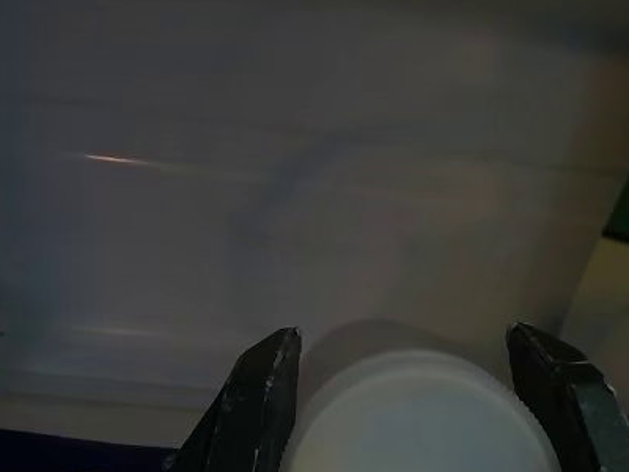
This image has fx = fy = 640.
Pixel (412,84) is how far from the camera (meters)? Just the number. 0.180
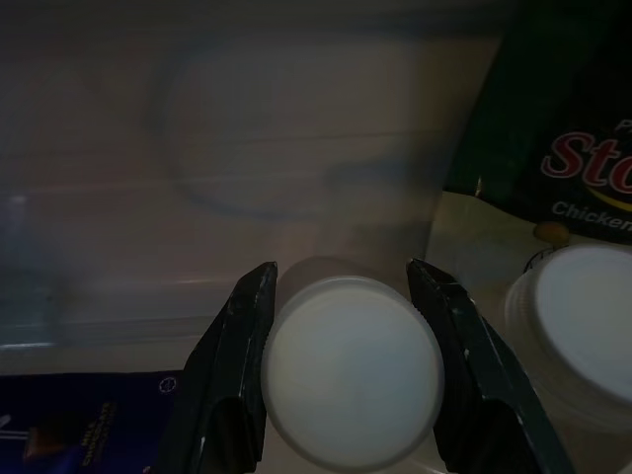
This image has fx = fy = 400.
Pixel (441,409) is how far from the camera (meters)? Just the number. 0.074
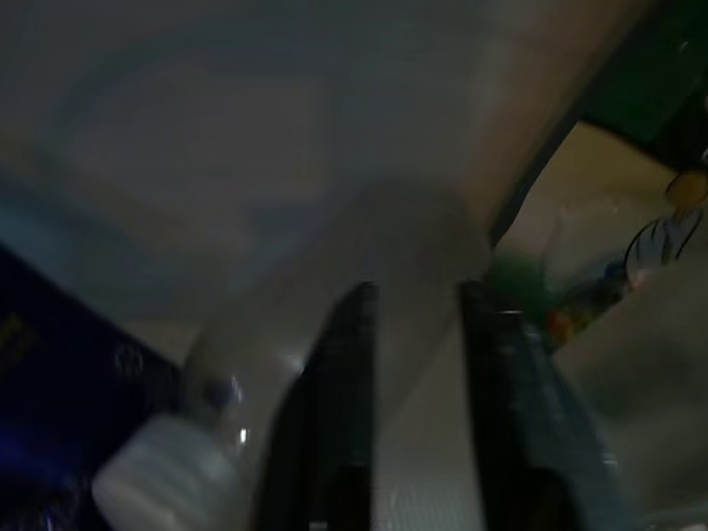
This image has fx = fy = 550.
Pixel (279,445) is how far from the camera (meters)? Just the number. 0.072
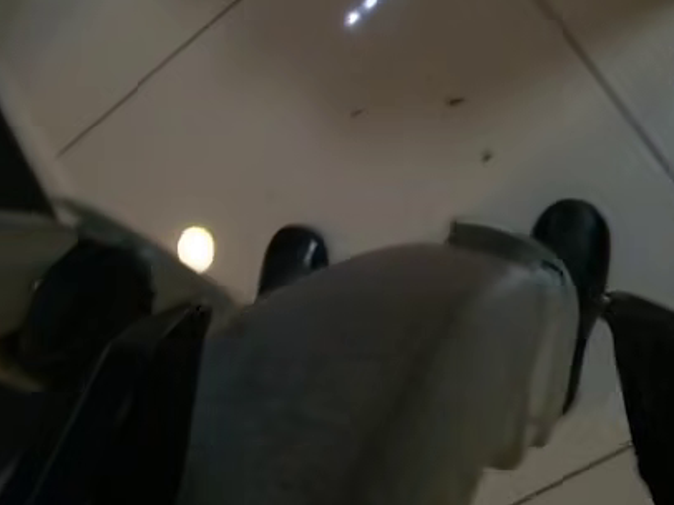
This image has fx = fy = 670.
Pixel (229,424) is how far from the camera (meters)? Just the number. 0.113
